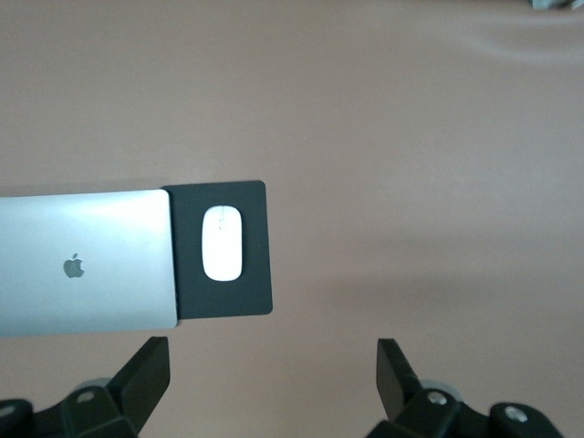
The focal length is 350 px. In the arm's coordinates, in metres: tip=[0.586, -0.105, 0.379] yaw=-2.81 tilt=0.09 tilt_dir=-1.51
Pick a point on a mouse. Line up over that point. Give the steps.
Mouse: pixel (222, 219)
Where the gripper would land: (283, 263)
Gap right in the picture ~ -0.090 m
Gap up in the picture ~ 0.069 m
Picture right, in the arm's axes = (cos(yaw), sin(yaw)) = (cos(-2.81), sin(-2.81)) = (-0.946, -0.326)
Picture up, in the arm's axes = (-sin(yaw), cos(yaw)) = (0.326, -0.946)
Move = gap right * picture right + gap up * picture up = -0.090 * (-0.946, -0.326) + 0.069 * (0.326, -0.946) = (0.108, -0.036) m
Target = tip + move = (0.586, -0.105) + (0.108, -0.036) = (0.694, -0.141) m
Distance to move = sqrt(0.108**2 + (-0.036)**2) = 0.114 m
Lined up to begin with (within 0.02 m)? 0.114 >= 0.02, so no
